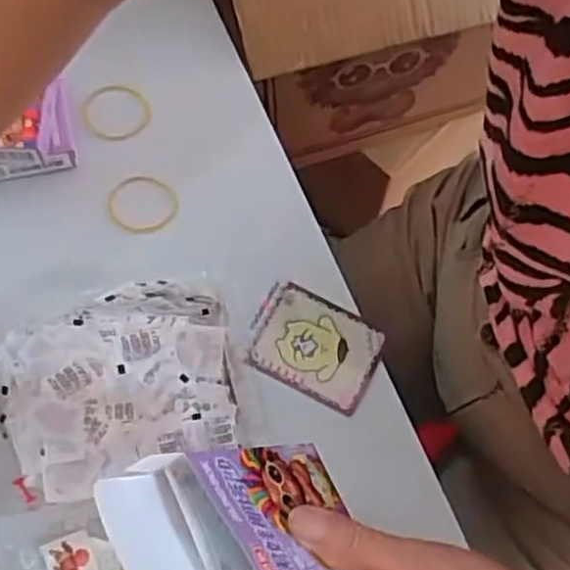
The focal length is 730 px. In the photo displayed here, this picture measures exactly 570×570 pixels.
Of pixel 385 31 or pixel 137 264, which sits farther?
pixel 385 31

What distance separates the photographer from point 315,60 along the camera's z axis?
554mm

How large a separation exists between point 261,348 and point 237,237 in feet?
0.27

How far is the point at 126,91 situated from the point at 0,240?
0.14 metres

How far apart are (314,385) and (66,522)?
168 millimetres

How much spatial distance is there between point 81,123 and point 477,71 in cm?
57.4

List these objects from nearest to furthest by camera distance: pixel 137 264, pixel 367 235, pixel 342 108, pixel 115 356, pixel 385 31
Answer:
pixel 115 356 → pixel 137 264 → pixel 385 31 → pixel 367 235 → pixel 342 108

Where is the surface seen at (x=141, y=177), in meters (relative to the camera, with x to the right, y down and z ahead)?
(-0.099, -0.074, 0.515)

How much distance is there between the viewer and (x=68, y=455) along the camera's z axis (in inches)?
17.03

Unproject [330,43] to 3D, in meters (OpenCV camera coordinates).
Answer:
(0.034, -0.177, 0.546)

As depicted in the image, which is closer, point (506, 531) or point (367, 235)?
point (506, 531)

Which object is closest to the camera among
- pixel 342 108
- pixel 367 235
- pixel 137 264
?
pixel 137 264

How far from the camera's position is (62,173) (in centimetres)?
50.7

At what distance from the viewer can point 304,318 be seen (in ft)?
1.57

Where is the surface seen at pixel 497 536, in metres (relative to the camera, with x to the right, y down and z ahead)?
(0.158, 0.187, 0.527)

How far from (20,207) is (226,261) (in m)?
0.14

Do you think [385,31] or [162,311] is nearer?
[162,311]

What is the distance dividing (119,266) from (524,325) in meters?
0.26

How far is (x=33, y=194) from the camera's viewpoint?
501mm

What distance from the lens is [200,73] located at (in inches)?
21.34

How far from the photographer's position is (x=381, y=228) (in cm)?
61.0

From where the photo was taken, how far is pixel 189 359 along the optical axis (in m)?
0.44

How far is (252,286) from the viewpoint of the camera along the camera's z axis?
0.49m
